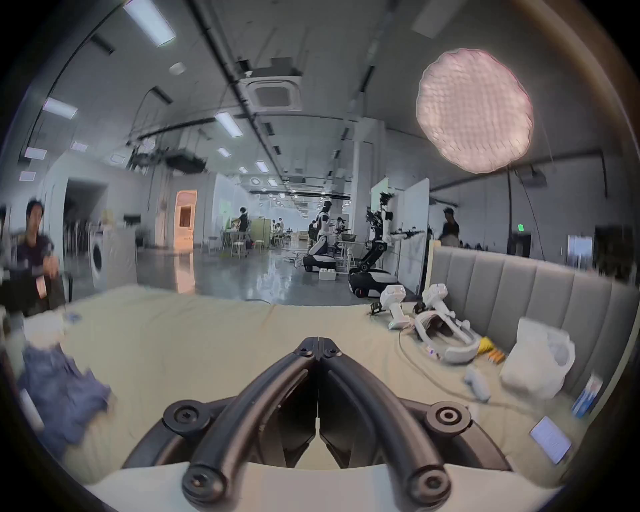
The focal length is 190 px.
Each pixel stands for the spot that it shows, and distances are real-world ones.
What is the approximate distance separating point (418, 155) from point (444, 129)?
636.5 centimetres

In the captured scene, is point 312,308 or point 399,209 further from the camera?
point 399,209

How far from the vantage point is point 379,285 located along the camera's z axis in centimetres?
248.0

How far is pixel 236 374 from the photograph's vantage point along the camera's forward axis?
0.404m

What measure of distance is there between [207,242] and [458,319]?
701.1cm

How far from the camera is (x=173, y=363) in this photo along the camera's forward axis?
37.2cm

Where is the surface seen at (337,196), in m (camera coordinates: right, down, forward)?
(0.639, -2.194, 6.760)

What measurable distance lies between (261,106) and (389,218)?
3.121 m

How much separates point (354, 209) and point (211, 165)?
18.677 feet

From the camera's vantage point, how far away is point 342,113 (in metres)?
4.566

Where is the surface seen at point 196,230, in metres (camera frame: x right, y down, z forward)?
(-4.532, -0.929, 5.953)

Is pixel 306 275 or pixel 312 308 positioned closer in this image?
pixel 312 308

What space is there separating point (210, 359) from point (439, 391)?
2.099 feet

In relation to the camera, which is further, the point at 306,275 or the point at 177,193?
the point at 177,193

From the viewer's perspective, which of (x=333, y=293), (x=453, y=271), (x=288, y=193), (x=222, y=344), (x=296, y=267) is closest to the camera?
(x=222, y=344)

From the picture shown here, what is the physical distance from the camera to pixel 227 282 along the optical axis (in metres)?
2.926

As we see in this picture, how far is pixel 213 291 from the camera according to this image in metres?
2.434

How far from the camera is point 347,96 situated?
12.312ft

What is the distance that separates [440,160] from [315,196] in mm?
5140

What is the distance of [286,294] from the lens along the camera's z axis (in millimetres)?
2601

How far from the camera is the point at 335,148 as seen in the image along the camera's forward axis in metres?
6.401

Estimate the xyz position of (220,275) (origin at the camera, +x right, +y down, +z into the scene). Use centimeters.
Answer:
(-193.6, 38.0, 332.9)

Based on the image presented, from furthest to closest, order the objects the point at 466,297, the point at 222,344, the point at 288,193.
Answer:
the point at 288,193 → the point at 466,297 → the point at 222,344
